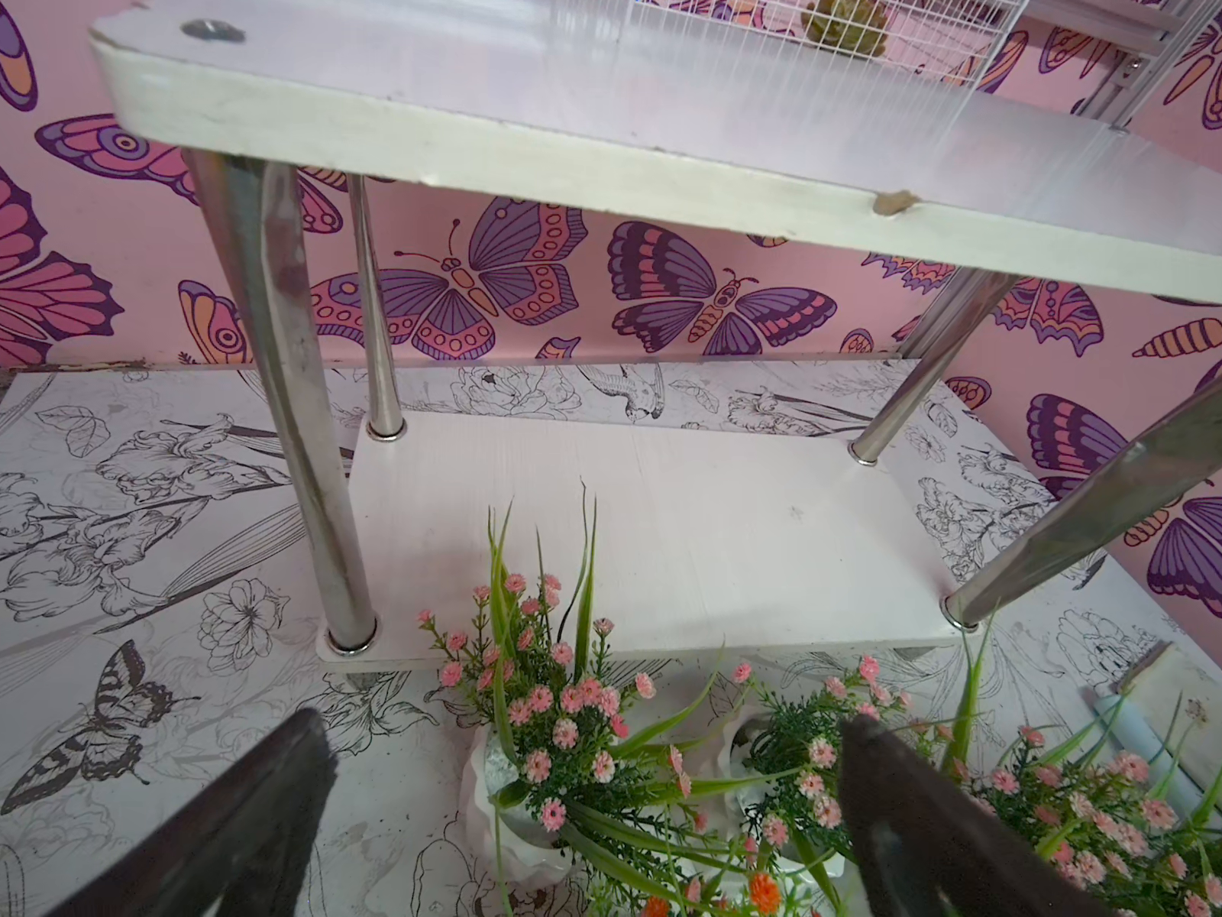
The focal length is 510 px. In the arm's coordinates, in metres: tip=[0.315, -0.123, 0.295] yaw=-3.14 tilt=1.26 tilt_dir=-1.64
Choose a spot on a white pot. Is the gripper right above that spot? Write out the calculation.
White pot: pixel (536, 867)
Where the gripper would land: (481, 914)
Error right in the picture ≈ 0.020 m
Error up in the picture ≈ 0.011 m
Picture right, in the arm's axes = (cos(yaw), sin(yaw)) = (cos(-3.14), sin(-3.14)) = (-1.000, -0.002)
Picture up, in the arm's axes = (-sin(yaw), cos(yaw)) = (0.002, -1.000)
Move = error right * picture right + error up * picture up = 0.020 * (-1.000, -0.002) + 0.011 * (0.002, -1.000) = (-0.020, -0.011) m
New position = tip + move = (0.315, -0.123) + (-0.020, -0.011) = (0.295, -0.134) m
Length of the move = sqrt((-0.020)^2 + (-0.011)^2) = 0.023 m
Lined up (within 0.02 m)? 0.023 >= 0.02, so no
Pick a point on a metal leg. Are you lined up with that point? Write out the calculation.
Metal leg: pixel (246, 189)
Where the gripper would land: (481, 914)
Error right in the picture ≈ -0.092 m
Error up in the picture ≈ 0.099 m
Picture right, in the arm's axes = (cos(yaw), sin(yaw)) = (cos(-3.14), sin(-3.14)) = (-1.000, -0.002)
Picture up, in the arm's axes = (-sin(yaw), cos(yaw)) = (0.002, -1.000)
Move = error right * picture right + error up * picture up = -0.092 * (-1.000, -0.002) + 0.099 * (0.002, -1.000) = (0.092, -0.099) m
New position = tip + move = (0.315, -0.123) + (0.092, -0.099) = (0.407, -0.222) m
Length of the move = sqrt(0.092^2 + (-0.099)^2) = 0.135 m
Lined up (within 0.02 m)? 0.135 >= 0.02, so no
